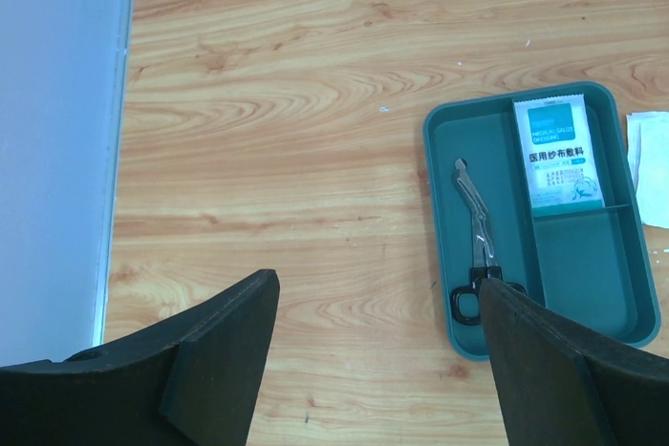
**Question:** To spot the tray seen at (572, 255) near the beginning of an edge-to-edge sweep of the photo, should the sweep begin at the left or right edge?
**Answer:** right

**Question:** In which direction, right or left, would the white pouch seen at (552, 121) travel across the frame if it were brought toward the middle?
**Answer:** left

